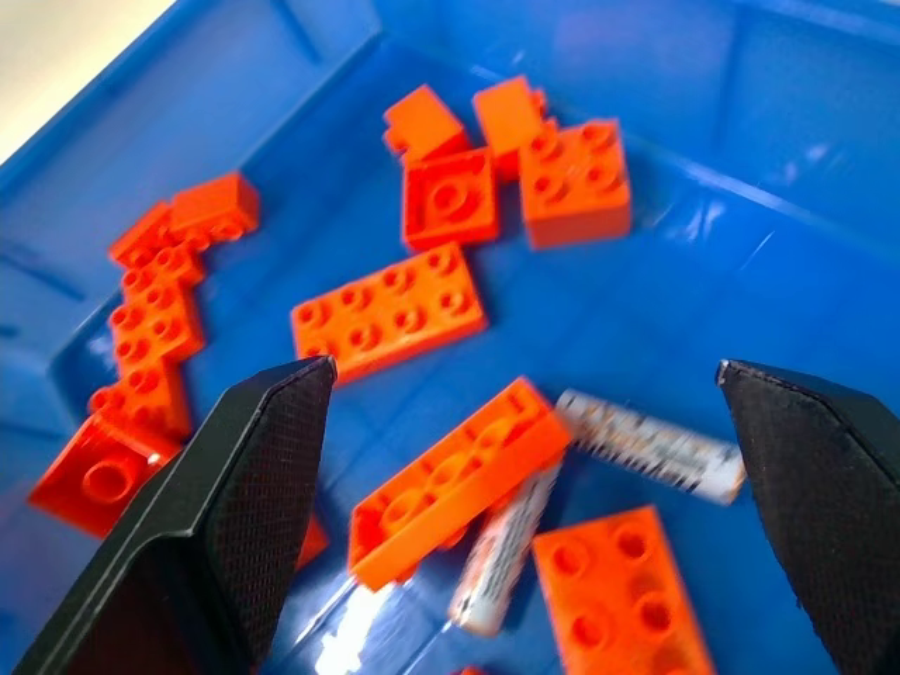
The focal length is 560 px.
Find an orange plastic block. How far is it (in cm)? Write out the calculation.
Pixel: (608, 570)
Edges: (553, 623), (684, 588)
Span in the image = √((684 - 553)² + (623 - 588)²) = 136 px
Actual span ≈ 3.1 cm
Distance from the camera = focal length · actual span / span in the image = 560 · 3.1 / 136 = 12.8 cm
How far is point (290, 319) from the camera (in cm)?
19.9
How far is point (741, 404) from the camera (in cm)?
9.5
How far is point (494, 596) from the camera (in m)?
0.134
